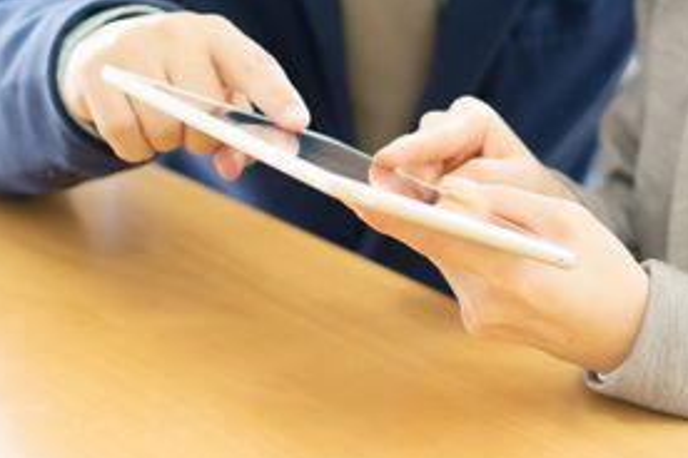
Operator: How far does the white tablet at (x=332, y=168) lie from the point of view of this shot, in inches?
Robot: 34.9 in
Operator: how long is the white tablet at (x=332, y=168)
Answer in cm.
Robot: 20.3 cm
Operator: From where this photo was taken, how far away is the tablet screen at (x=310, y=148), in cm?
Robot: 92.0 cm
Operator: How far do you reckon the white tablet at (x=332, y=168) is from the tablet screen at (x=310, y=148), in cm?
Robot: 3.5 cm
